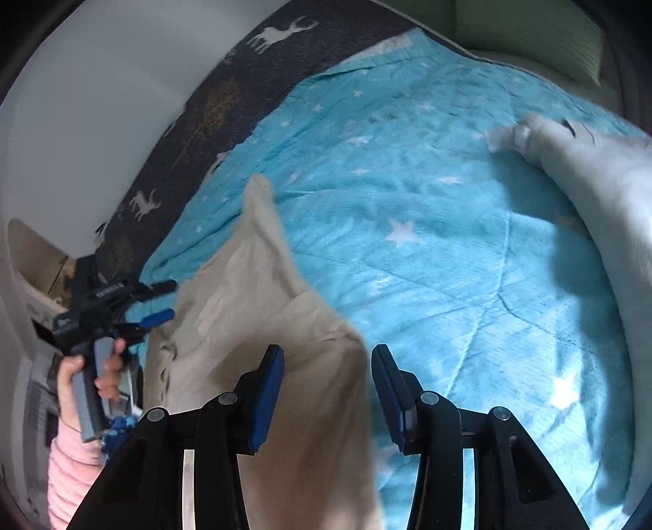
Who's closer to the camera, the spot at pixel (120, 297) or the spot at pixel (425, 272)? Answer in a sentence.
Of the spot at pixel (120, 297) and the spot at pixel (425, 272), nearest the camera position is the spot at pixel (425, 272).
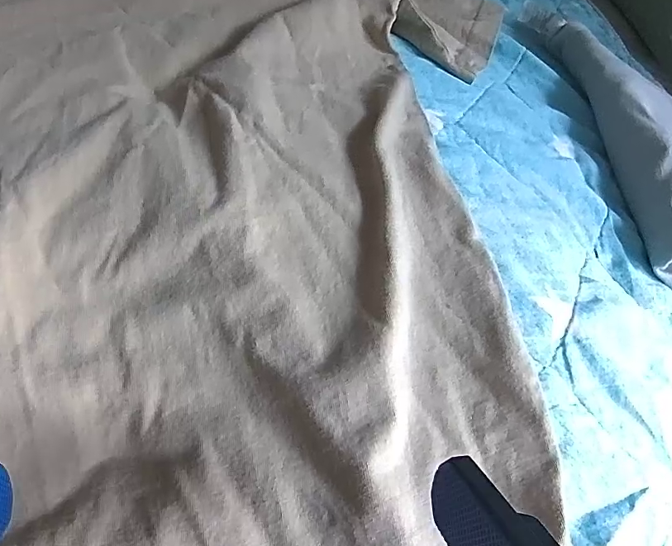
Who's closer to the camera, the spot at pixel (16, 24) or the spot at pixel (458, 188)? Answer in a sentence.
Of the spot at pixel (16, 24) and the spot at pixel (458, 188), nearest the camera position is the spot at pixel (458, 188).
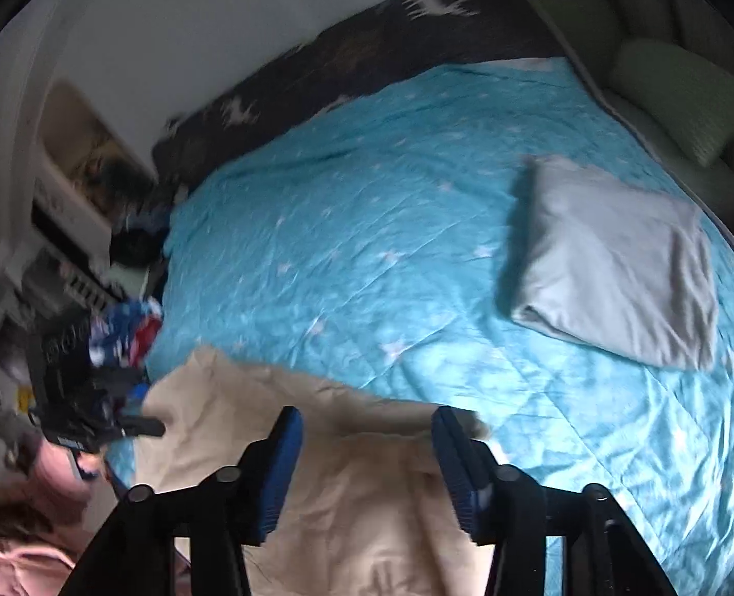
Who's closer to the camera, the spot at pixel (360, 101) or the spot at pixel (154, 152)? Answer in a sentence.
Of the spot at pixel (360, 101) and the spot at pixel (154, 152), nearest the camera position is the spot at pixel (360, 101).
